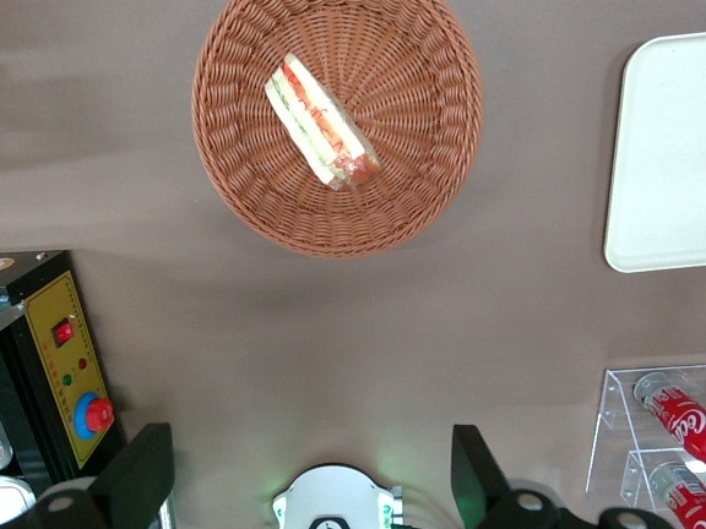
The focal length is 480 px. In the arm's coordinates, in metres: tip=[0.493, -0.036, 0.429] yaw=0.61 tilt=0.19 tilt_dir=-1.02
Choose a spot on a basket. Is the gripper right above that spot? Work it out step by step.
Basket: at (381, 41)
Spot straight below the gripper: (342, 198)
Gap right in the picture ≈ 0.042 m
Gap up in the picture ≈ 0.166 m
Picture right, in the arm's axes = (cos(yaw), sin(yaw)) = (cos(0.61), sin(0.61)) = (0.820, 0.573)
Picture up, in the arm's axes = (-sin(yaw), cos(yaw)) = (-0.573, 0.820)
Move = gap right × picture right + gap up × picture up = 0.042 × (0.820, 0.573) + 0.166 × (-0.573, 0.820) = (-0.061, 0.160) m
New position = tip + move = (0.493, -0.036) + (-0.061, 0.160) = (0.432, 0.124) m
Length of the move = √((-0.061)² + 0.160²) = 0.171 m
Lined up (within 0.02 m)? 0.171 ≥ 0.02, so no
